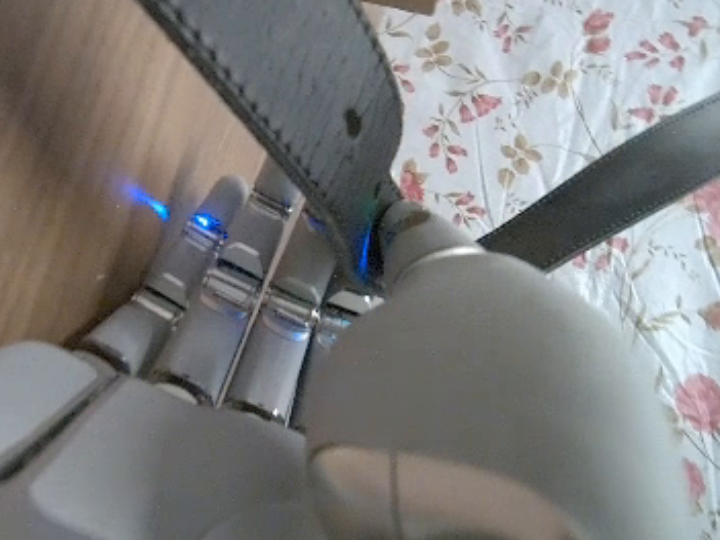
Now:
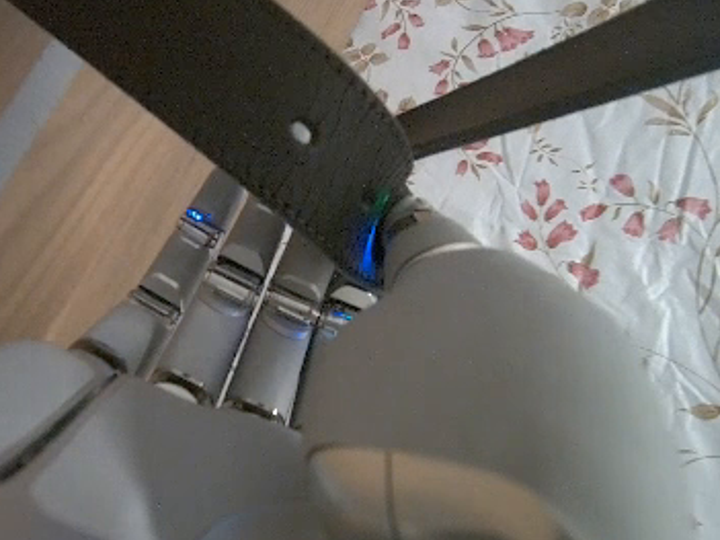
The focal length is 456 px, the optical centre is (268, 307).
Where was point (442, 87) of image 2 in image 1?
[434, 149]
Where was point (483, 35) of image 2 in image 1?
[462, 101]
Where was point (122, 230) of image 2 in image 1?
hidden
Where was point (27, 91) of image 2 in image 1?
hidden
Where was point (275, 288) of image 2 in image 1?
moved
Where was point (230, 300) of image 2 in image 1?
moved
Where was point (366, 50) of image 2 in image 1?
hidden
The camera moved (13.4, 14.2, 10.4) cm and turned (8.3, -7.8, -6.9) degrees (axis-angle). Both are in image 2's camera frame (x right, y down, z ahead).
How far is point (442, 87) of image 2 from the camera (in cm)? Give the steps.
Match in image 1: (434, 149)
Lens distortion: small, but non-square pixels can throw off triangulation
Depth by eye ≈ 48.7 cm
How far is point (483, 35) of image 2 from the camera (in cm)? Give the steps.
Match in image 1: (462, 101)
Lens distortion: small, but non-square pixels can throw off triangulation
Depth by eye ≈ 49.4 cm
